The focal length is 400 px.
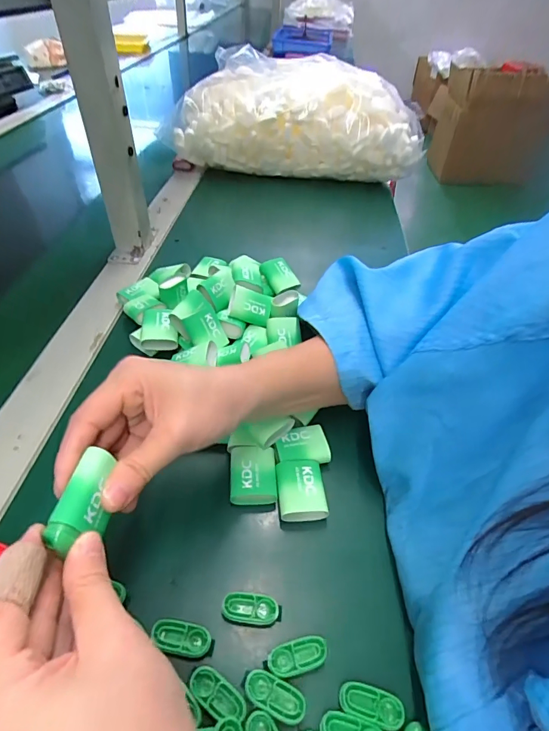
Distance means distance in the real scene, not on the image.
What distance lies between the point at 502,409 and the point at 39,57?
1648 millimetres

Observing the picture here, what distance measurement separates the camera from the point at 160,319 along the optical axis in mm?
395

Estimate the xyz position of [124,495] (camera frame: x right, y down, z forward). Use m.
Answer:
(-0.079, 0.069, 0.214)

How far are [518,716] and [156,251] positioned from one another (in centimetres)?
54.2

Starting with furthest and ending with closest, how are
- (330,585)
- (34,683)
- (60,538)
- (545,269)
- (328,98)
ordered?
(328,98)
(330,585)
(545,269)
(60,538)
(34,683)

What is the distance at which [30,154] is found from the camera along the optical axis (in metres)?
1.006

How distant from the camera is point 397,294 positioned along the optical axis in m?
0.322

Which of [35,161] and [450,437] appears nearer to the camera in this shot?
[450,437]

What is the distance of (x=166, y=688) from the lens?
154 mm

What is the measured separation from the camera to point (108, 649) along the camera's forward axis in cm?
15.6

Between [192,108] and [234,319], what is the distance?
1.491 feet

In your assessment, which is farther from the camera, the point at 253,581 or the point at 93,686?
the point at 253,581

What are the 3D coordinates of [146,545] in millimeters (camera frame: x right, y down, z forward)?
(-88, 125, 279)

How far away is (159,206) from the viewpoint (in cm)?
63.4

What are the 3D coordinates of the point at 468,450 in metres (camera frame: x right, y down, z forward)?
(0.119, 0.052, 0.249)

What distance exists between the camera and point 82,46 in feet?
1.253

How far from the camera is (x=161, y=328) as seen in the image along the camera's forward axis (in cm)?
38.8

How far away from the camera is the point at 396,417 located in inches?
11.25

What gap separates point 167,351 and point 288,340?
0.119 m

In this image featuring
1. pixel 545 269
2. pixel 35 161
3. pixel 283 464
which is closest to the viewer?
pixel 545 269

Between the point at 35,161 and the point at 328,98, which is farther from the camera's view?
the point at 35,161

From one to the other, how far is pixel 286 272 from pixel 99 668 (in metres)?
0.395

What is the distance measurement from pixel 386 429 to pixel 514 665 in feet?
0.465
